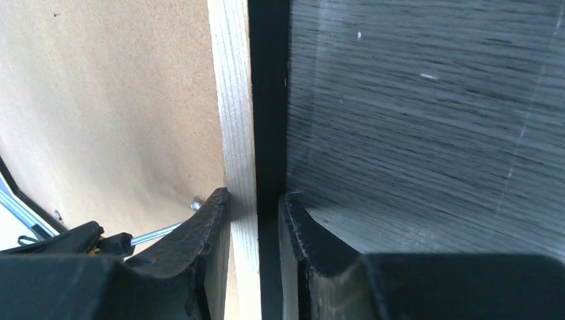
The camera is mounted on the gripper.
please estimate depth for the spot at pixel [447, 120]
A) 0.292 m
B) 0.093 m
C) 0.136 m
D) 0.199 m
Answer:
B) 0.093 m
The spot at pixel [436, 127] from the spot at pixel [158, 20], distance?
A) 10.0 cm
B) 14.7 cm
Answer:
A) 10.0 cm
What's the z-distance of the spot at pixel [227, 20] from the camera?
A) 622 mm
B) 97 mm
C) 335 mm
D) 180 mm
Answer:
B) 97 mm
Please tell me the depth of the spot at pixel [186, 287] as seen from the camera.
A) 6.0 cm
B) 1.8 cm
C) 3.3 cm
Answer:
A) 6.0 cm
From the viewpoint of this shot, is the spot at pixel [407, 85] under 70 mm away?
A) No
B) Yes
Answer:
A) No
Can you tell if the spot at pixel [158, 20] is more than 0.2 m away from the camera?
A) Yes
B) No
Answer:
B) No
